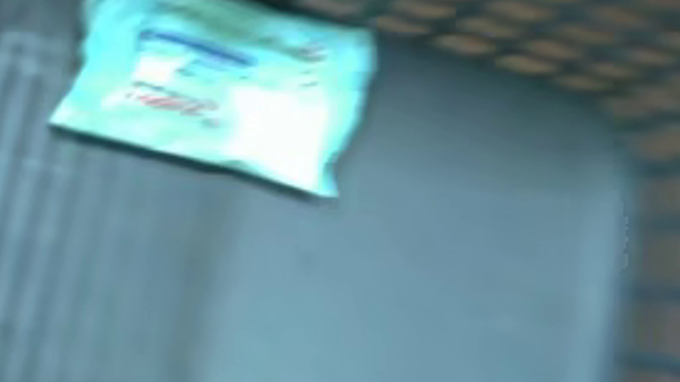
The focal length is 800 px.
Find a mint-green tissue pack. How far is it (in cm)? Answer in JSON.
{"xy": [225, 85], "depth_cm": 35.3}
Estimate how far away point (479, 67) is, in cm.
41.2
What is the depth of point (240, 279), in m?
0.369
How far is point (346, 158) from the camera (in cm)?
38.9
